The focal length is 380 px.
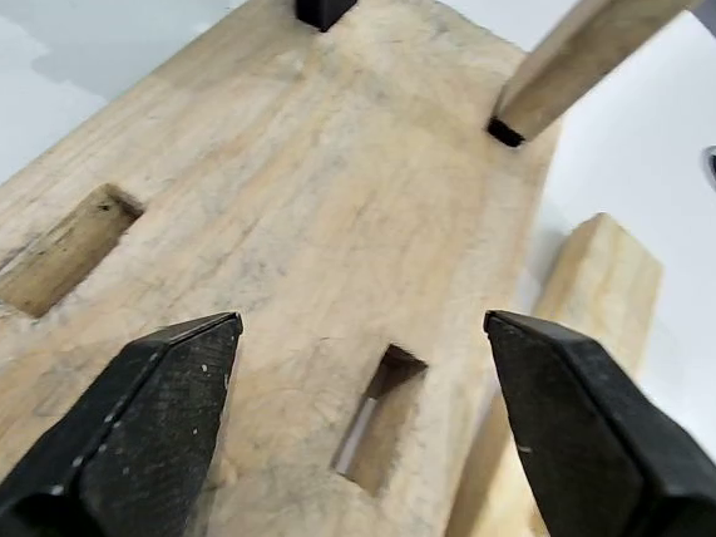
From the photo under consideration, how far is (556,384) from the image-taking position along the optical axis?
0.213ft

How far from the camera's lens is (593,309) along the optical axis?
0.140 m

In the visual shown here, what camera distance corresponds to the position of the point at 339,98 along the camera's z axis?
152mm

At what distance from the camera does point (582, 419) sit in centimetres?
5.8

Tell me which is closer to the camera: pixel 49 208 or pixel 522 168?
pixel 49 208

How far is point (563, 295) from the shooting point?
14.1 centimetres

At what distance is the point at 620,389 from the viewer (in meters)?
0.058

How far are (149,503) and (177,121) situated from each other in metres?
0.112

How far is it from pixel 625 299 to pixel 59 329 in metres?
0.185

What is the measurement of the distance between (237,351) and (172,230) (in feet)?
0.134

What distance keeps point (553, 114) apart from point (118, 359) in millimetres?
164

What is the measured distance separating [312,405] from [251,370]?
0.062 ft

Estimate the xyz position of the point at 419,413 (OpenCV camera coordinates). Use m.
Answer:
(0.017, 0.041, 0.104)

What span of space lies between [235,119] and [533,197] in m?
0.116

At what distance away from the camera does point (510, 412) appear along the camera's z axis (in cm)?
8.1

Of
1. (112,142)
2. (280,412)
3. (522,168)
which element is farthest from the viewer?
(522,168)

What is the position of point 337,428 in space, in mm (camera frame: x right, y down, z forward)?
(-5, 42, 97)

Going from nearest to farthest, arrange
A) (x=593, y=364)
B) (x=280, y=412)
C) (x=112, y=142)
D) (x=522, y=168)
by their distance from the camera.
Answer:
(x=593, y=364), (x=280, y=412), (x=112, y=142), (x=522, y=168)

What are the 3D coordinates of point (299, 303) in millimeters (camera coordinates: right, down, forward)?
(-17, 10, 111)

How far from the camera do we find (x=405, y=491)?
9.3 centimetres

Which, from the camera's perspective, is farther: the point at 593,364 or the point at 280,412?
the point at 280,412

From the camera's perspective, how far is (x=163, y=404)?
0.066 metres

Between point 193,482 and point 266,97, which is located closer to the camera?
point 193,482
